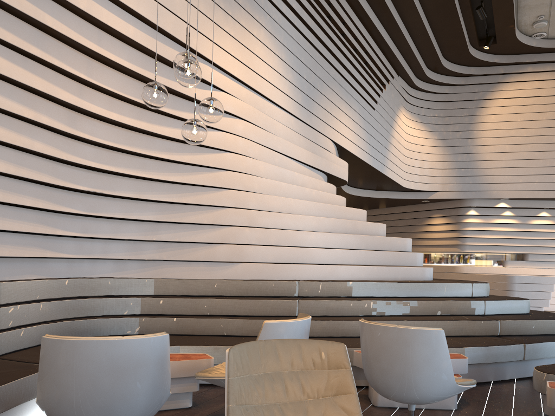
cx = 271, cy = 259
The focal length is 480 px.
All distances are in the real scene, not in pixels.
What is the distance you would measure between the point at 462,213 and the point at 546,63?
3795 mm

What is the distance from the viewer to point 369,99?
8.54 m

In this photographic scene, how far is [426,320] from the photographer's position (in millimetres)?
4827

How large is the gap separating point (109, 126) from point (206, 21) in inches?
52.4

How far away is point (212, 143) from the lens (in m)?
4.51

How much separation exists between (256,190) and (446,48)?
7.64m

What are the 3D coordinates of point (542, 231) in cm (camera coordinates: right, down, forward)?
(665, -69, 1173)

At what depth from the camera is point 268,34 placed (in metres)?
5.19

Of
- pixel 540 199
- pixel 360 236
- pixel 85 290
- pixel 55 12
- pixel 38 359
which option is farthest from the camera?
pixel 540 199

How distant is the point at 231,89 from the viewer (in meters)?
4.62

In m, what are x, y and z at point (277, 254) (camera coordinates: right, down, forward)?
(0.05, -0.06, 4.97)

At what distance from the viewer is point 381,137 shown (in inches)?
365

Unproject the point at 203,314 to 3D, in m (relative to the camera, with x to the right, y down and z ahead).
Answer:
(-0.66, 0.53, 4.59)

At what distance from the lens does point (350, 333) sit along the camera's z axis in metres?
4.65

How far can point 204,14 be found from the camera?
165 inches

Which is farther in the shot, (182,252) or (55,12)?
(182,252)

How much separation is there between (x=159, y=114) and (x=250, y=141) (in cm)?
111

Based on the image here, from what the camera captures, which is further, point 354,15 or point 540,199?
point 540,199

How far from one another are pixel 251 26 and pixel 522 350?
165 inches

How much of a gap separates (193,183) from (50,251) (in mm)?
1389

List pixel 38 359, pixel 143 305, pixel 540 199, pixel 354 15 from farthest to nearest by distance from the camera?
pixel 540 199 > pixel 354 15 > pixel 143 305 > pixel 38 359

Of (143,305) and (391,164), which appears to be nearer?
(143,305)

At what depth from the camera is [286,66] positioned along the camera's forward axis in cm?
561
